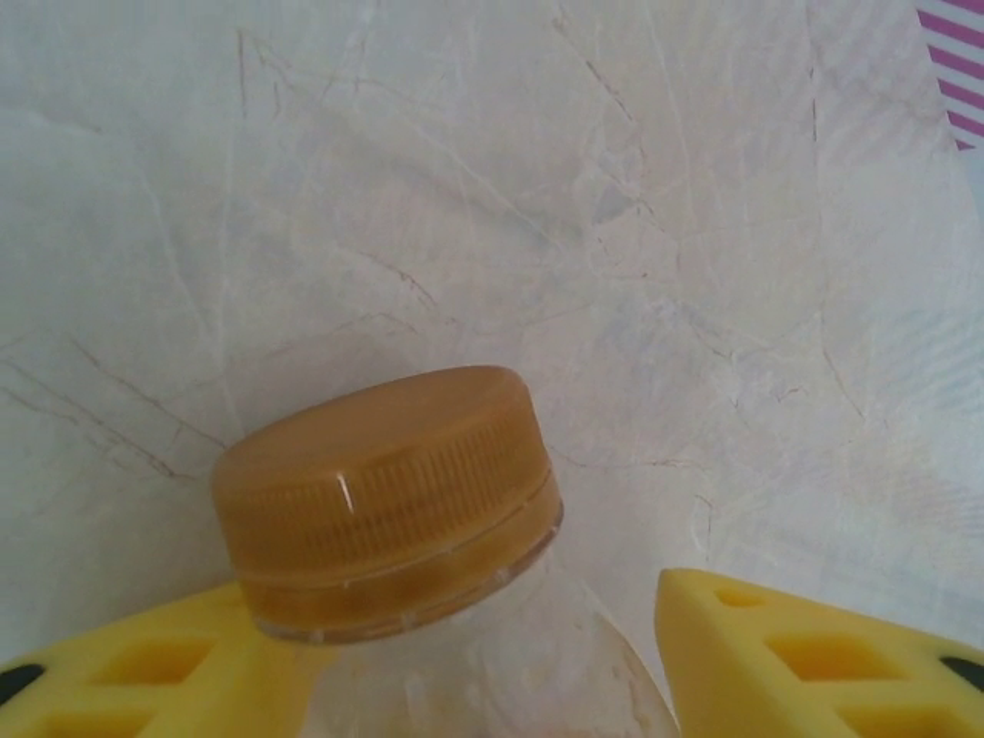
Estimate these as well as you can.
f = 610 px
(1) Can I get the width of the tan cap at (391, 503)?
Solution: 3.9 centimeters
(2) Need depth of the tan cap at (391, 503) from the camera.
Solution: 6.2 centimeters
